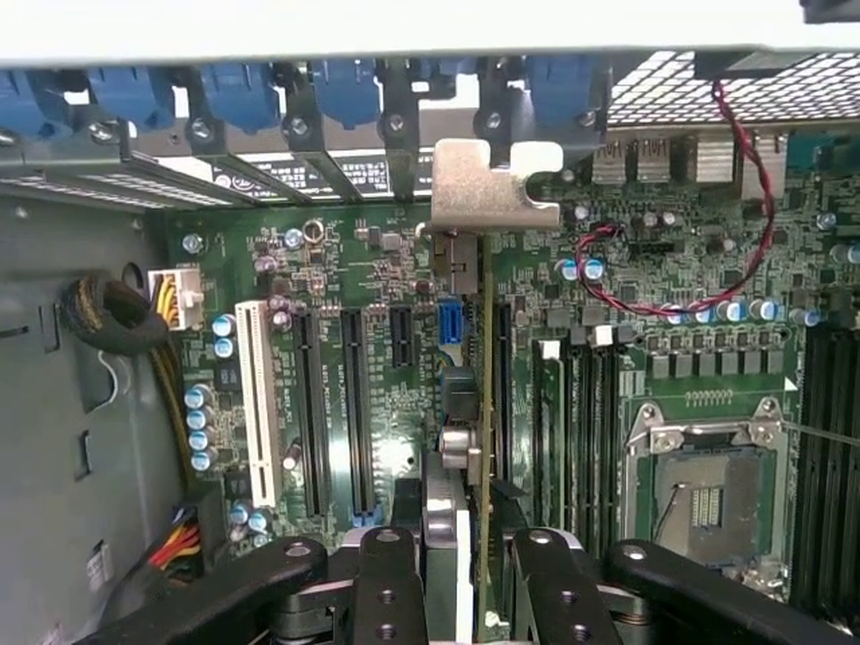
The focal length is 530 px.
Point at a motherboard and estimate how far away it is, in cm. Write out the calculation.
Position in the image: (332, 359)
Endpoints: (190, 440), (802, 366)
Size in pixels = sqrt((802 - 190)^2 + (440 - 366)^2) = 616 px
Physical size: about 27.1 cm
Distance = focal length * physical size / size in pixels = 530 * 27.1 / 616 = 23.3 cm
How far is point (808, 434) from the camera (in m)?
0.236
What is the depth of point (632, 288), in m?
0.228
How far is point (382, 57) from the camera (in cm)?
7.2
